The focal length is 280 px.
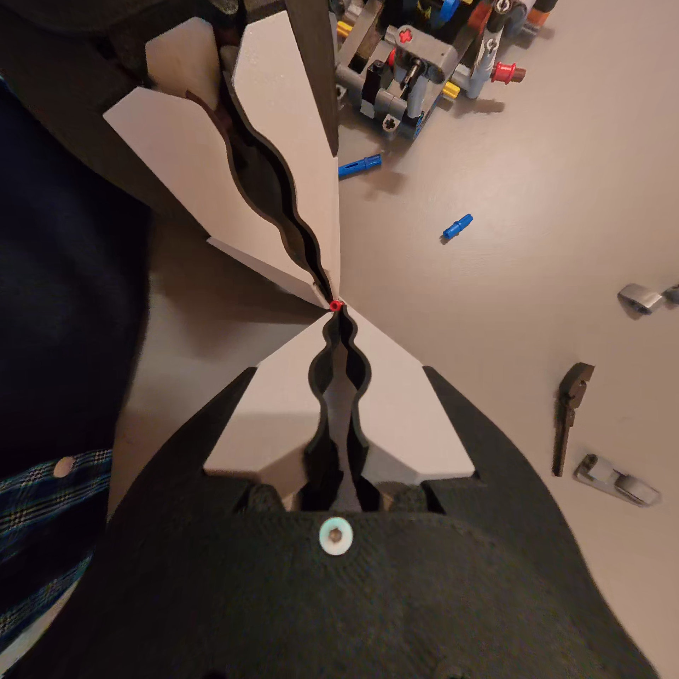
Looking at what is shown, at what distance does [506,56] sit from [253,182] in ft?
0.477

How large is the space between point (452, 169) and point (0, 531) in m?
0.275

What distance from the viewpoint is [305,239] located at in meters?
0.130

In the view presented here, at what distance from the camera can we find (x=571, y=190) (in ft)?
0.463

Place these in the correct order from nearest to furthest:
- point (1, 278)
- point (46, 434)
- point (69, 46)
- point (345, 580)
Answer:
1. point (345, 580)
2. point (69, 46)
3. point (1, 278)
4. point (46, 434)

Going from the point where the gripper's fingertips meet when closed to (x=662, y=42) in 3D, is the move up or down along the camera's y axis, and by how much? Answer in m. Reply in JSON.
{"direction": "up", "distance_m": 0.123}

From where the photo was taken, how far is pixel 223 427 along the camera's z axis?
0.073 metres

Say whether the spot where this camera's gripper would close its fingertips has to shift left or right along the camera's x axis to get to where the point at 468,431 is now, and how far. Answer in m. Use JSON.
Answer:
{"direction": "right", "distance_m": 0.032}

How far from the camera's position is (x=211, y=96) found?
0.108m

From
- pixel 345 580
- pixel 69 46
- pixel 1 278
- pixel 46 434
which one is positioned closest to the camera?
pixel 345 580

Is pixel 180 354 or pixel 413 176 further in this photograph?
pixel 180 354

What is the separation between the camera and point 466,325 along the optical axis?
15.2 cm

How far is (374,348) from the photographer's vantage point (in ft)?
0.339

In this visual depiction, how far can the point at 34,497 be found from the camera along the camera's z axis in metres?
0.140

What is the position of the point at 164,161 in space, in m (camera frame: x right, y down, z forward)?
(-0.055, -0.056, 0.090)

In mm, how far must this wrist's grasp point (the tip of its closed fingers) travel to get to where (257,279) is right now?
56

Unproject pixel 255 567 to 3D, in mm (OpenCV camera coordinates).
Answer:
(-13, 36, 46)

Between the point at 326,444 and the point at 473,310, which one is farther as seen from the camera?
the point at 473,310

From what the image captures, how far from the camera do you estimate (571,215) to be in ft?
0.465

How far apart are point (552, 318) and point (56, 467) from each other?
267 millimetres

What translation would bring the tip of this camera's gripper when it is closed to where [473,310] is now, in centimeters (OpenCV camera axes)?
(7.1, -0.1, -0.1)

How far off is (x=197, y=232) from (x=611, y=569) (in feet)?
0.815

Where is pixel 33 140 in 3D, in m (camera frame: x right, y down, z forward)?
(-0.132, -0.086, 0.123)

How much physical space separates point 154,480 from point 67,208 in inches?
5.82

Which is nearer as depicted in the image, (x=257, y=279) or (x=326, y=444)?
(x=326, y=444)

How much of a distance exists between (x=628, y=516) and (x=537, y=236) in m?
0.148

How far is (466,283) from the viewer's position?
0.495ft
